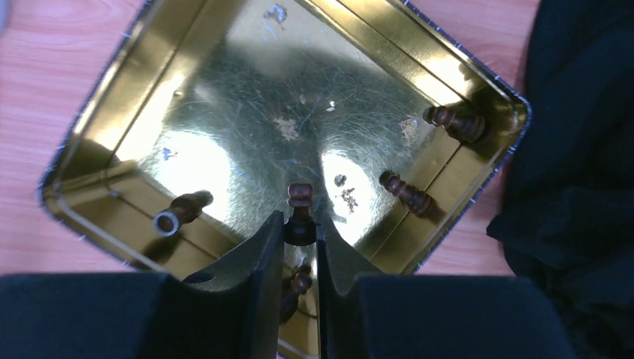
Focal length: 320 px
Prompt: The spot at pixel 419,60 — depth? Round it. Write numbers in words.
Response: eighteen centimetres

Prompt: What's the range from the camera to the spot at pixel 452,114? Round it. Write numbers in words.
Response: eighteen centimetres

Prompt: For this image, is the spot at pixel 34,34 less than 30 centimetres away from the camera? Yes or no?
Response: yes

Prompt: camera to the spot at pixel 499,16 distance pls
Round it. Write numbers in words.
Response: nineteen centimetres

